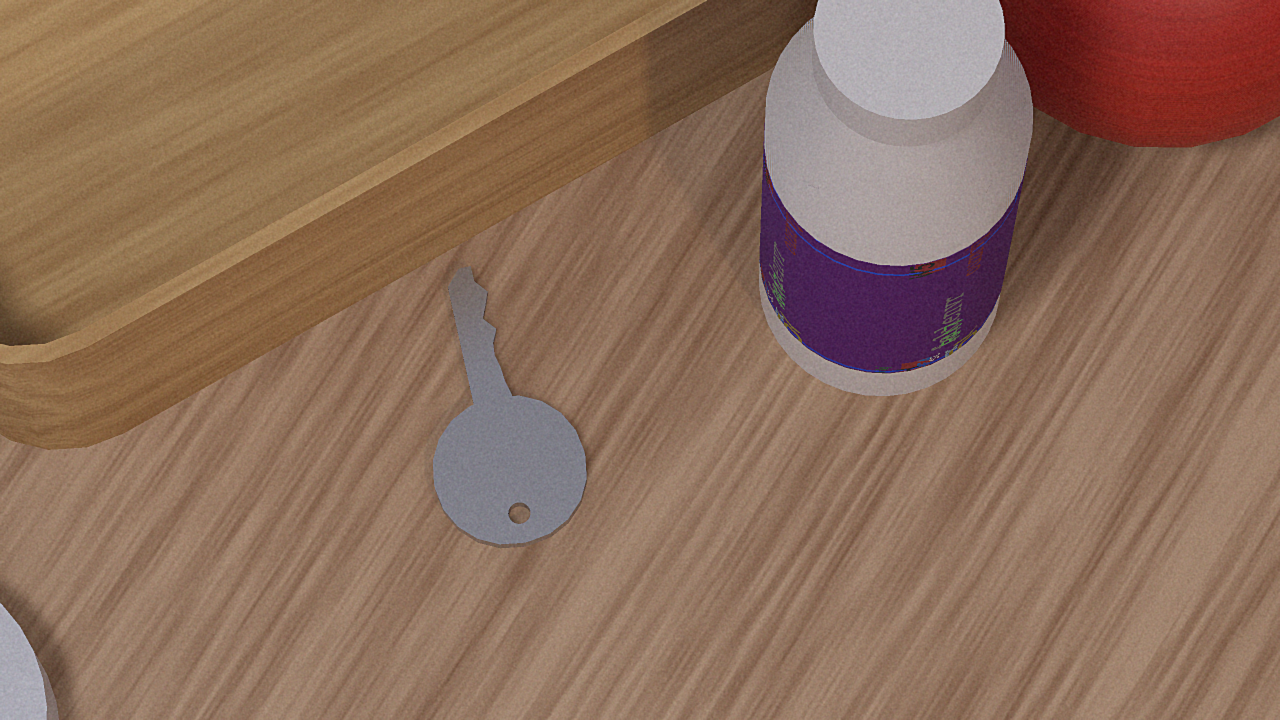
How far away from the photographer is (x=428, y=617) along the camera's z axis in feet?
2.90

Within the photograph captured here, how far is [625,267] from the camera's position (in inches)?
35.50

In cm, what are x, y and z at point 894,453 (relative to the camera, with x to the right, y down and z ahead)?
(4.6, 1.7, 89.1)

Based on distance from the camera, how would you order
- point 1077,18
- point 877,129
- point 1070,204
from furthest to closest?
point 1070,204 > point 1077,18 > point 877,129

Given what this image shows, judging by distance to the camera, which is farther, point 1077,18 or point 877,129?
point 1077,18

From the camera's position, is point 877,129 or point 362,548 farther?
point 362,548

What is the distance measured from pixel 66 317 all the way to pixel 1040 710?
19.0 centimetres

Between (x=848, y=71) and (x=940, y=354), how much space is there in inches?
4.54

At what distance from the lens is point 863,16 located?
77.5 cm

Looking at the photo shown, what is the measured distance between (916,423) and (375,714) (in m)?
0.11

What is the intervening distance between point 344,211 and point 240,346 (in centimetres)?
4.6

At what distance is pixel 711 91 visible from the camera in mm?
905

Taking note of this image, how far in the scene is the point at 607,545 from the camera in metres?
0.89

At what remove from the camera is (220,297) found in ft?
2.81

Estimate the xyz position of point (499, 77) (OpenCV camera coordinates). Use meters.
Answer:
(-0.026, -0.052, 0.909)

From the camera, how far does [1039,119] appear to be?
2.982ft

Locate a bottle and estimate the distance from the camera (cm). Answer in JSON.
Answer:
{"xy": [891, 189], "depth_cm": 79.5}

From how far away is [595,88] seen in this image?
867mm
